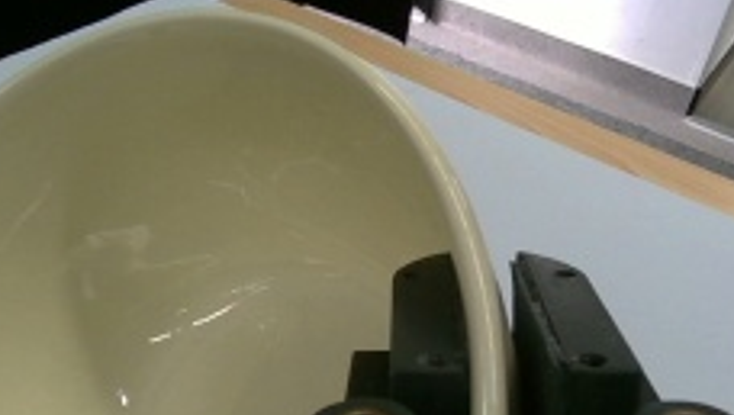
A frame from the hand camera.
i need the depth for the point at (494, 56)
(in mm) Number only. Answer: 1997
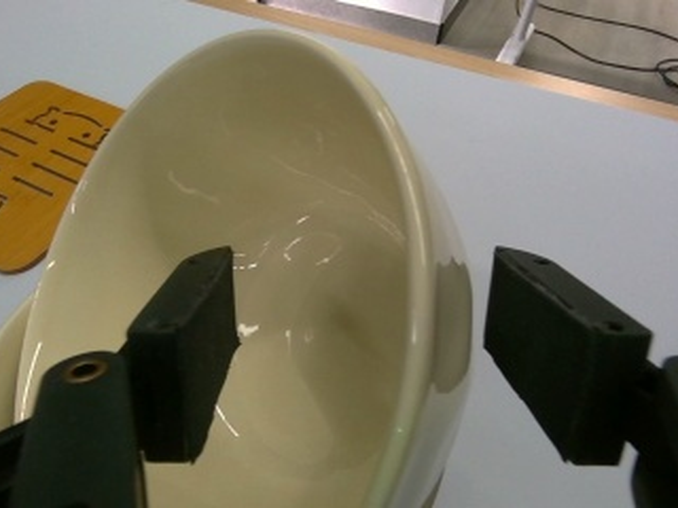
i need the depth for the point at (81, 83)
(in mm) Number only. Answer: 351
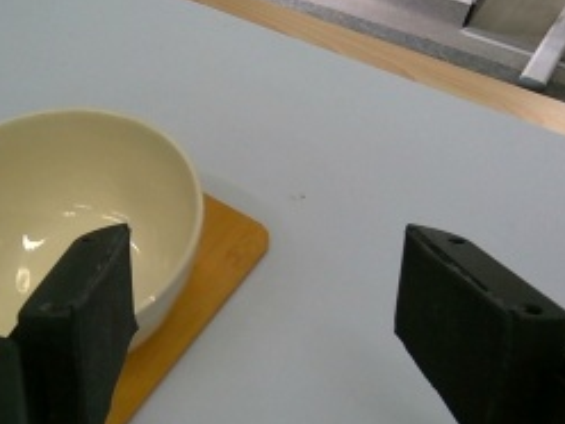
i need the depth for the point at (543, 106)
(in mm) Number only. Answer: 393
